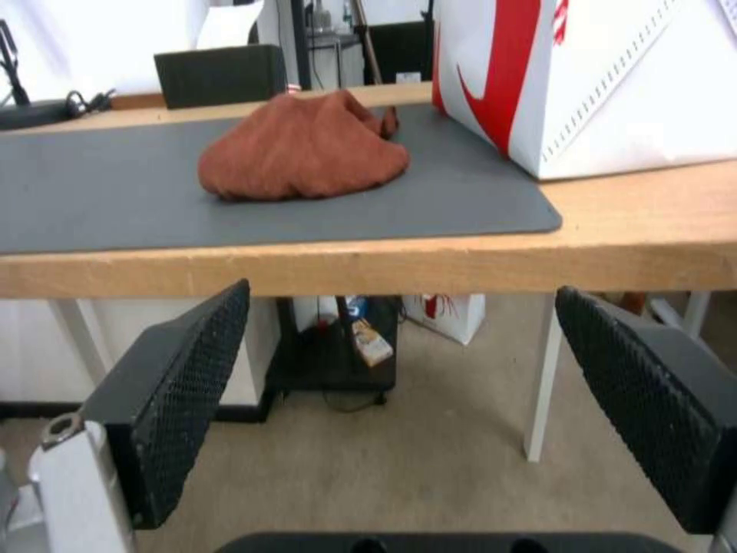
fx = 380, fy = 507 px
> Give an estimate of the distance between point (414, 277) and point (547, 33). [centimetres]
approx 14.9 cm
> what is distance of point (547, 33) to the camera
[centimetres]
It's 23.5 cm away.
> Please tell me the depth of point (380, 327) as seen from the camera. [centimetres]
Depth: 131.7 cm.
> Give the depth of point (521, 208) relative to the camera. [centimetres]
22.8 cm from the camera.
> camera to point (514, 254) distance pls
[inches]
7.8 in from the camera.
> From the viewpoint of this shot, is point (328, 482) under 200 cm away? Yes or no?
yes
